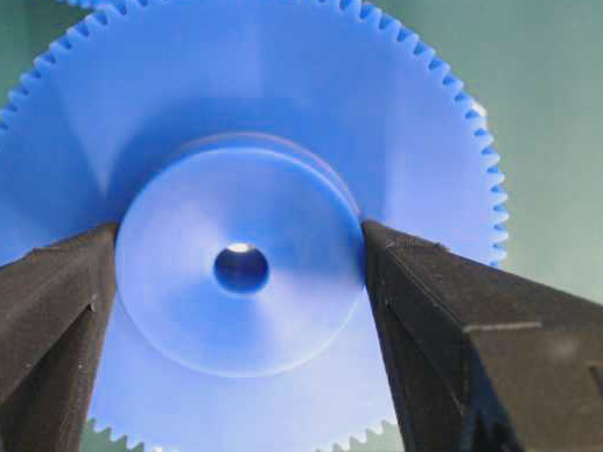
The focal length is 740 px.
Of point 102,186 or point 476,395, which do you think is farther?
point 102,186

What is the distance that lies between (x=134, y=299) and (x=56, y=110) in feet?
0.150

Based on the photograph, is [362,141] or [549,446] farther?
[362,141]

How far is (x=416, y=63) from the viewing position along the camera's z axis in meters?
0.161

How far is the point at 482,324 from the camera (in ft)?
0.327

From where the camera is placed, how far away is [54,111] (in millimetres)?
162

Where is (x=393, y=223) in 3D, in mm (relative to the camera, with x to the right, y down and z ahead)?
(21, -1, 174)

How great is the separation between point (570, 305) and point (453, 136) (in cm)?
6.9

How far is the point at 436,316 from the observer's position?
0.361 feet

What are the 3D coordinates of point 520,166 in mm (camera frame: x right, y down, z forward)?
(98, -27, 339)

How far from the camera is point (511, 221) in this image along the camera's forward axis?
346mm

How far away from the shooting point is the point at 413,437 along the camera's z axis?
0.426 feet

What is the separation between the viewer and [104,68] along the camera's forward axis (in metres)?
0.159

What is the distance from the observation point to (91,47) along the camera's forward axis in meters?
0.157

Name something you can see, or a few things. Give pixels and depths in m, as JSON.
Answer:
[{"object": "small gear", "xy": [240, 223], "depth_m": 0.157}]

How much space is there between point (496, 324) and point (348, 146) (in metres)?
0.076

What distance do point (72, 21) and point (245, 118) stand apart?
0.607 ft

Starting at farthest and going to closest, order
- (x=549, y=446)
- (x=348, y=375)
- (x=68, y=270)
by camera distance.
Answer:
(x=348, y=375), (x=68, y=270), (x=549, y=446)
